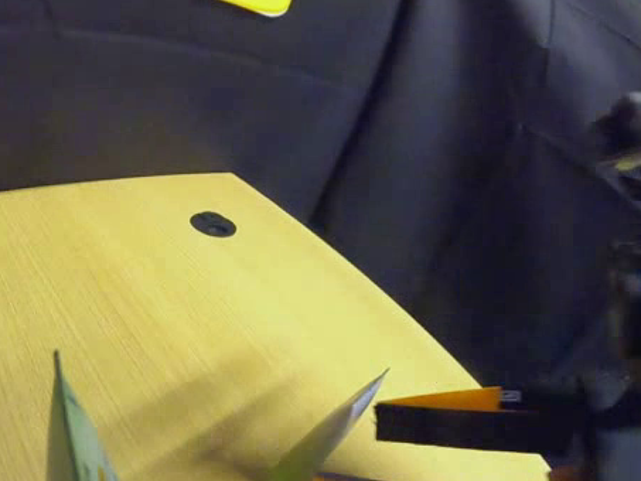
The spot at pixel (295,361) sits 0.404 meters from the camera.
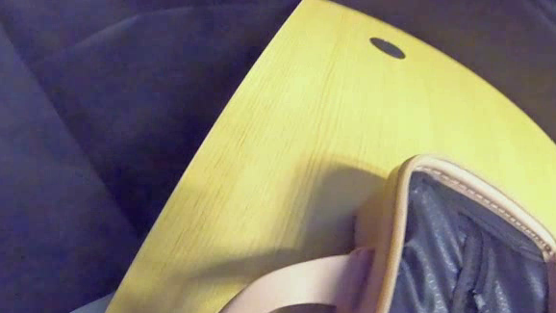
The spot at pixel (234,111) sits 0.235 meters from the camera.
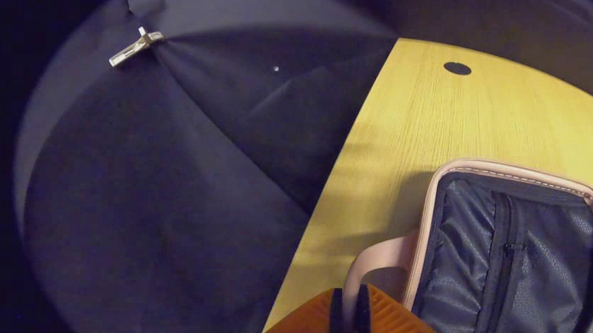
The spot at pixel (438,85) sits 0.295 meters from the camera.
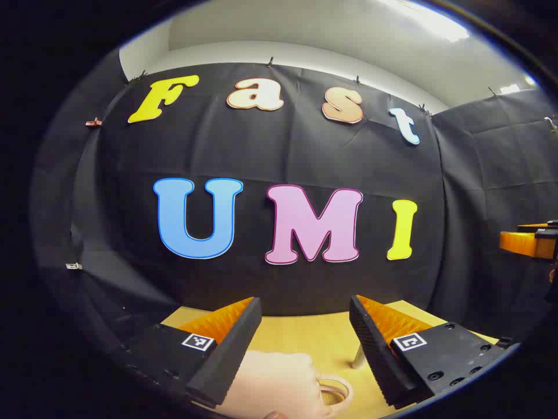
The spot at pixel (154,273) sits 0.630 meters from the camera.
